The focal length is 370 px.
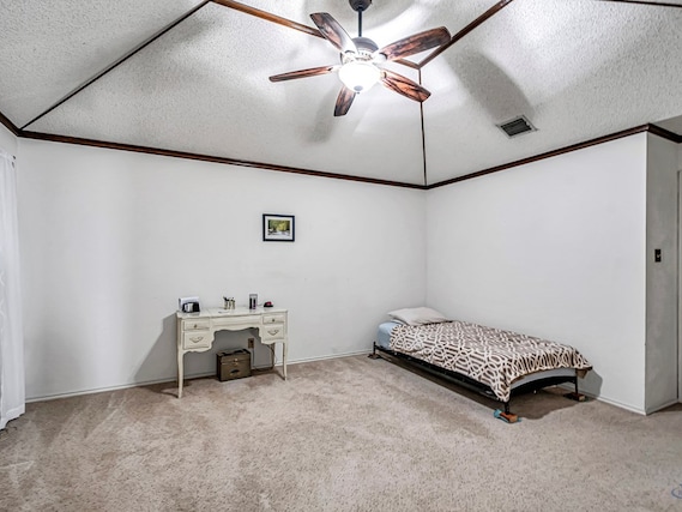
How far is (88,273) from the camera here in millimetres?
3504

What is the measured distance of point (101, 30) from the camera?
218cm

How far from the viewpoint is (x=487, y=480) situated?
7.22ft

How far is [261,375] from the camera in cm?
405

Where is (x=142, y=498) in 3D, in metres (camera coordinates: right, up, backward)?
(-1.09, -1.32, -1.99)

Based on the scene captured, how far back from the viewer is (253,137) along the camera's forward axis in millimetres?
3727

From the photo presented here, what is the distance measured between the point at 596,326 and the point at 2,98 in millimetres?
5242

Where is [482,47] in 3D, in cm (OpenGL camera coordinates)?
(101, 150, -268)

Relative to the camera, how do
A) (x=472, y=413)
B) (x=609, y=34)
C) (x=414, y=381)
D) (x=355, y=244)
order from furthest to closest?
1. (x=355, y=244)
2. (x=414, y=381)
3. (x=472, y=413)
4. (x=609, y=34)

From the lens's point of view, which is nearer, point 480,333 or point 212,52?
point 212,52

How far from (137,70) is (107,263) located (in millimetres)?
1877

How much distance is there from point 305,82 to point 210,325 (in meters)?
2.37

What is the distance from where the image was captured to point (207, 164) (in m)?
4.05

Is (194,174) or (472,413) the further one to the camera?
(194,174)

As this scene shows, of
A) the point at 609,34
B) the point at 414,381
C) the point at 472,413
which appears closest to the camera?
the point at 609,34

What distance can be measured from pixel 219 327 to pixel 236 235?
1.12m

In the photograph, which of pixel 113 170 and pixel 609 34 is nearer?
pixel 609 34

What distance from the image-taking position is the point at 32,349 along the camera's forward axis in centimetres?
330

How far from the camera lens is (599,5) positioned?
2.22 metres

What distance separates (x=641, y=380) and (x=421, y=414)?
1876 millimetres

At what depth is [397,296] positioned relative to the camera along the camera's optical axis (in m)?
5.31

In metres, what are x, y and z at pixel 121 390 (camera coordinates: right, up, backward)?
(-2.15, -1.31, -3.57)

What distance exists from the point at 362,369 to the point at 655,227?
10.2ft
